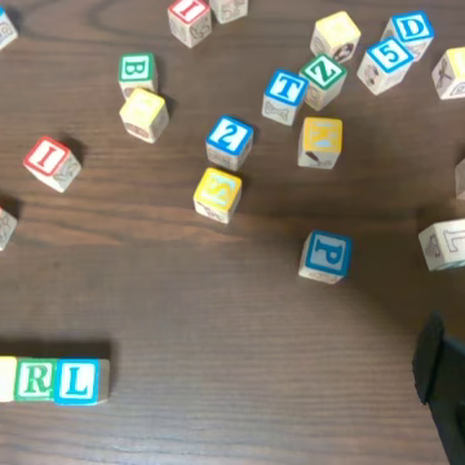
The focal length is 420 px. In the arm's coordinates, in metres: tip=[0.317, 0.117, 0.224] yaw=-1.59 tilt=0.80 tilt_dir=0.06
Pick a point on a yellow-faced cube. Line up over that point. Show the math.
Yellow-faced cube: at (217, 195)
Going straight down, the gripper lands at: (221, 389)
Offset right in the image ≈ -0.001 m
Offset up in the image ≈ 0.141 m
Image right, in the arm's axes = (cos(yaw), sin(yaw)) = (cos(-1.59), sin(-1.59)) = (-0.019, -1.000)
Image up, in the arm's axes = (-sin(yaw), cos(yaw)) = (1.000, -0.019)
Move = offset right · image right + offset up · image up = -0.001 · (-0.019, -1.000) + 0.141 · (1.000, -0.019) = (0.141, -0.002) m
Target = tip + move = (0.317, 0.117) + (0.141, -0.002) = (0.458, 0.115) m
Distance to move = √(0.141² + (-0.002)²) = 0.141 m
Lined up before moving (within 0.02 m)? 0.141 ≥ 0.02, so no
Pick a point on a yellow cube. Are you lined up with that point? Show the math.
Yellow cube: at (320, 137)
Going straight down, the gripper lands at: (221, 389)
Offset right in the image ≈ 0.082 m
Offset up in the image ≈ 0.190 m
Image right, in the arm's axes = (cos(yaw), sin(yaw)) = (cos(-1.59), sin(-1.59)) = (-0.019, -1.000)
Image up, in the arm's axes = (-sin(yaw), cos(yaw)) = (1.000, -0.019)
Move = offset right · image right + offset up · image up = 0.082 · (-0.019, -1.000) + 0.190 · (1.000, -0.019) = (0.188, -0.086) m
Target = tip + move = (0.317, 0.117) + (0.188, -0.086) = (0.505, 0.031) m
Distance to move = √(0.188² + (-0.086)²) = 0.207 m
Lined up (within 0.02 m)? 0.207 ≥ 0.02, so no
